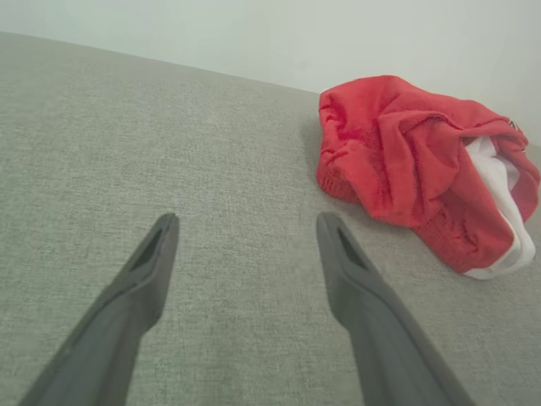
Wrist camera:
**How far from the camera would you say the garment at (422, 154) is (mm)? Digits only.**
229

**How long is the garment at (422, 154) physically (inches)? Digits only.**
6.9

